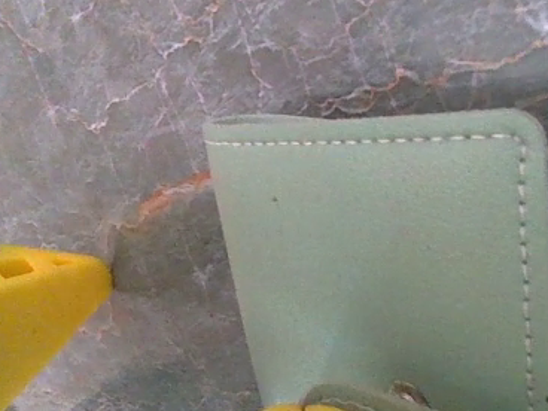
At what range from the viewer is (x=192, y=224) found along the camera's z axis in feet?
0.530

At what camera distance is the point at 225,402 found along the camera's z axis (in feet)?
0.588

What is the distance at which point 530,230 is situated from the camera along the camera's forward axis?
73 mm

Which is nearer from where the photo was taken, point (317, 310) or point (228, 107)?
point (317, 310)

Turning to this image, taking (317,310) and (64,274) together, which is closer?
(317,310)

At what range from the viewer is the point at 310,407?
0.286 feet

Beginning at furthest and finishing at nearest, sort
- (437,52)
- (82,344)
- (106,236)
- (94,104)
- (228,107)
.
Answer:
(82,344), (106,236), (94,104), (228,107), (437,52)

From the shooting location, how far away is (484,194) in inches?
2.96

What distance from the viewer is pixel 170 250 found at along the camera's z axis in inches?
6.84

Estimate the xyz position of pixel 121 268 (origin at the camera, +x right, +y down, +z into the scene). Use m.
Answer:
(-0.051, 0.021, 0.197)

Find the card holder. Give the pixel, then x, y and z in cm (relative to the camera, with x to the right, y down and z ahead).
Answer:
(374,262), at (1.6, 0.9, 9.4)

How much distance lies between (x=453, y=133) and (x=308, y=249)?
38mm

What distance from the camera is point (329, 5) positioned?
110 millimetres

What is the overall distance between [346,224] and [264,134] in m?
0.022

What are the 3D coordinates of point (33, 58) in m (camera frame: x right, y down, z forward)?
(-0.078, -0.048, 0.194)

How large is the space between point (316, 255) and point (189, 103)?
0.062 m

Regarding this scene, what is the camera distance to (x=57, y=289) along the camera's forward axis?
190 millimetres

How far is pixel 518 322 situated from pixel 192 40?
9.8 cm
